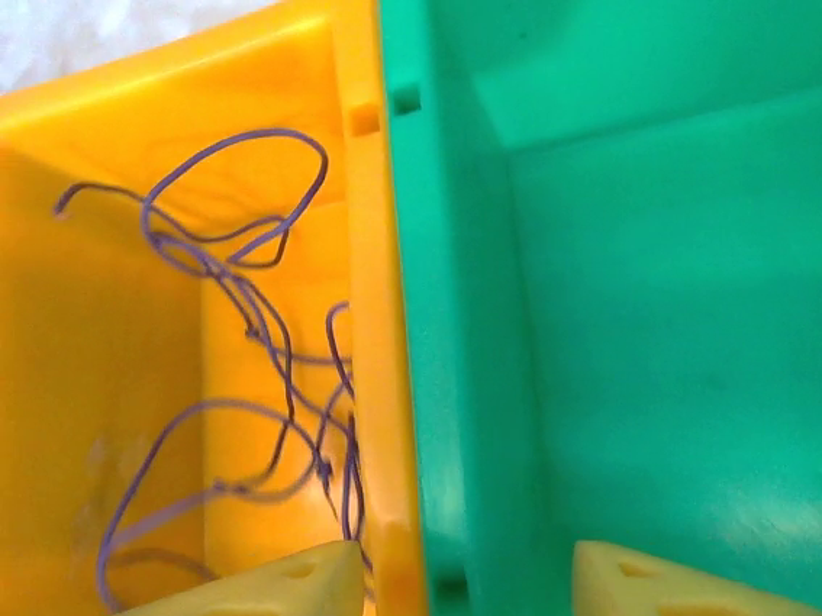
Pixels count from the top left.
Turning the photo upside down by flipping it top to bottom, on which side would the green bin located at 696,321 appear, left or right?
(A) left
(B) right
(B)
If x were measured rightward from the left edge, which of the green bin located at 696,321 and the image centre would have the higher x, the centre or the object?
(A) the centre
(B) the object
(B)
